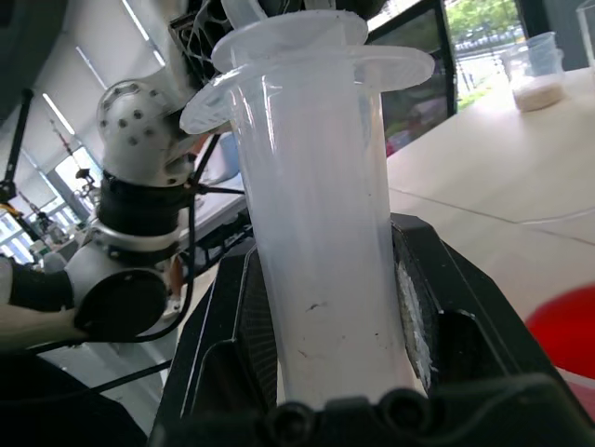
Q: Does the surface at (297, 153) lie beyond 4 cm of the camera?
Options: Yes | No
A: Yes
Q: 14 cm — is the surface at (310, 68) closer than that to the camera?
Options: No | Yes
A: Yes
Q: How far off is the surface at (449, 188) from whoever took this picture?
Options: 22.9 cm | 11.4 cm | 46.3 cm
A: 46.3 cm
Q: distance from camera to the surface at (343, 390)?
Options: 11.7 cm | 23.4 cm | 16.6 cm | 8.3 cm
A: 8.3 cm
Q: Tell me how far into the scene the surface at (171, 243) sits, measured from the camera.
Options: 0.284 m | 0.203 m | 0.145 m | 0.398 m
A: 0.284 m
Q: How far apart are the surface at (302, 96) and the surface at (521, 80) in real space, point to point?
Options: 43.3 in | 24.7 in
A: 24.7 in
